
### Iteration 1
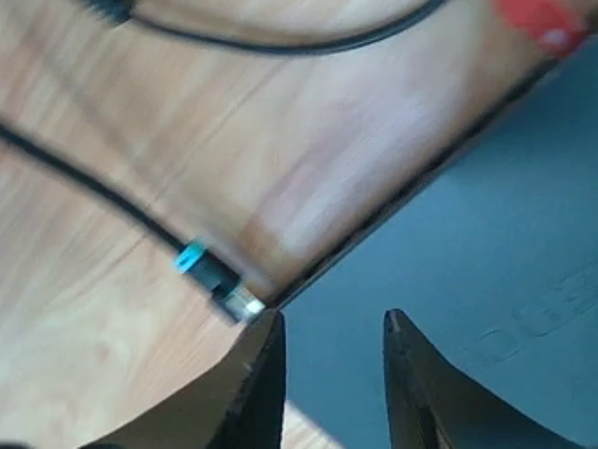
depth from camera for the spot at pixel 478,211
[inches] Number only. 6.8
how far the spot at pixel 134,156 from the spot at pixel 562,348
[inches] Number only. 5.9
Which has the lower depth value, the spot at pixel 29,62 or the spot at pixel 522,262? spot at pixel 522,262

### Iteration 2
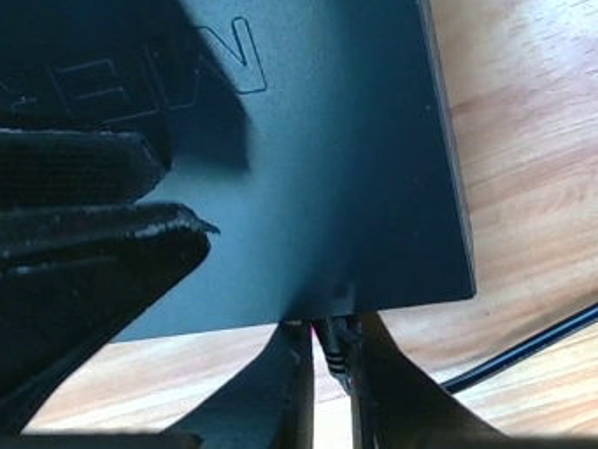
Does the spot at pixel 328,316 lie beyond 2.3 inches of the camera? Yes.
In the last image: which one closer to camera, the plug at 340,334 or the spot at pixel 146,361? plug at 340,334
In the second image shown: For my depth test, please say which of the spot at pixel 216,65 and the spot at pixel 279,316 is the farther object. spot at pixel 279,316
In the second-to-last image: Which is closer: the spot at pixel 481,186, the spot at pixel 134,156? spot at pixel 481,186
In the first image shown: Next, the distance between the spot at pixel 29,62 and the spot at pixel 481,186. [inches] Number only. 6.1
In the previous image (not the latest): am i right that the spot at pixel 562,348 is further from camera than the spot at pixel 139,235 No.
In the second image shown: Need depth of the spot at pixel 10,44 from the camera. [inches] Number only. 4.1
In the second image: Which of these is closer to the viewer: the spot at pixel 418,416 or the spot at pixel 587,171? spot at pixel 418,416
